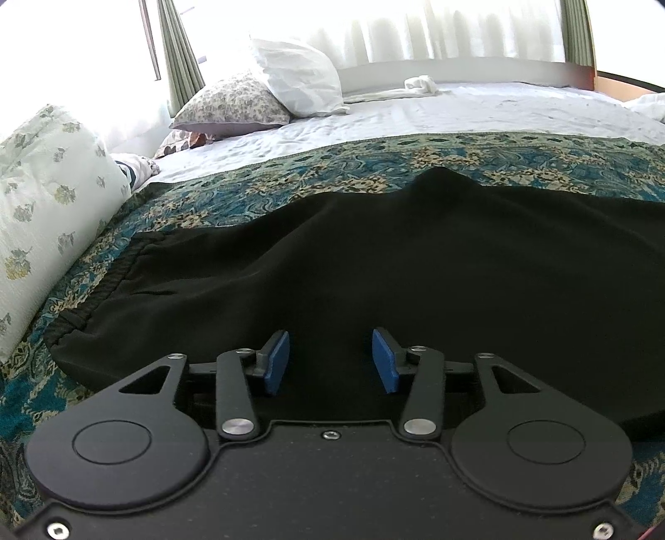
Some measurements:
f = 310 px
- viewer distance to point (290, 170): 46.7cm.
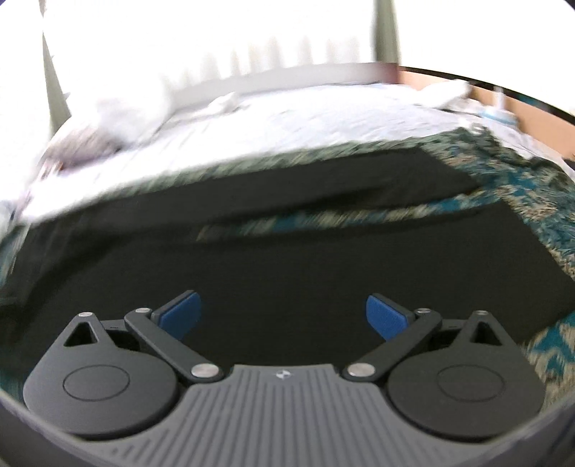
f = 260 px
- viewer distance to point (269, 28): 128.8cm.
